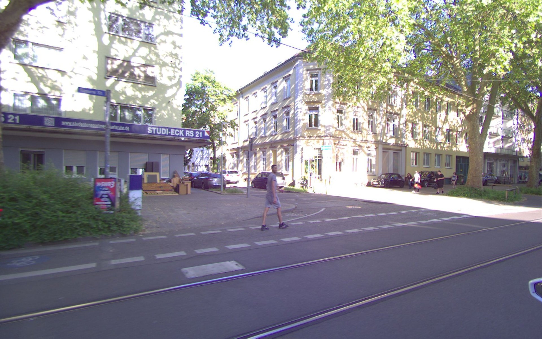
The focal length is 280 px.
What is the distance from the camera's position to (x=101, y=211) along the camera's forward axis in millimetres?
7055

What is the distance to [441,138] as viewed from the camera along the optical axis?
37778 mm

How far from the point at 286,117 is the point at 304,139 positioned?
369 centimetres

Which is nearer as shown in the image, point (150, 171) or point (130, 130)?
point (130, 130)

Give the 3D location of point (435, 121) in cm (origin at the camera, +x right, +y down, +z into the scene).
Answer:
(2154, -643, 3692)

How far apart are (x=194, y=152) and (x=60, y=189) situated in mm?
54408

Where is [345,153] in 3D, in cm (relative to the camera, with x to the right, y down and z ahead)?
(746, -178, 2866)

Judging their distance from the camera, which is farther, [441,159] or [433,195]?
[441,159]

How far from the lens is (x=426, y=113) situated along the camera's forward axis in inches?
1411

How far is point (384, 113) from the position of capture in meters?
31.8

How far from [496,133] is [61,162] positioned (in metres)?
58.0

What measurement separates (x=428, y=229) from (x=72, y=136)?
59.9ft

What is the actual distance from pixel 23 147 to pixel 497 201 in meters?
27.7

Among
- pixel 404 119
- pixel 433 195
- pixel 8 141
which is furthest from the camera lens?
pixel 404 119

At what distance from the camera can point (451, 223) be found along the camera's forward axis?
870cm

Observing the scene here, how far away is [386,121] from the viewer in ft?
106

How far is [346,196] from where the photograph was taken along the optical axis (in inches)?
698

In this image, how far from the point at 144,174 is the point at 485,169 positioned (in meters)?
52.2

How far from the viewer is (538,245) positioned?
6162mm

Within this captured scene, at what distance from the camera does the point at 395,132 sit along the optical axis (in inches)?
1294

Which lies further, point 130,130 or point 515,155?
point 515,155

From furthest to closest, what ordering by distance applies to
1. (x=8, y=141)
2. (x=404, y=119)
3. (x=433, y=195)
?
(x=404, y=119) → (x=433, y=195) → (x=8, y=141)

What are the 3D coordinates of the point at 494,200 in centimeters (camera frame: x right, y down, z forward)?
(1387, 174, 1741)
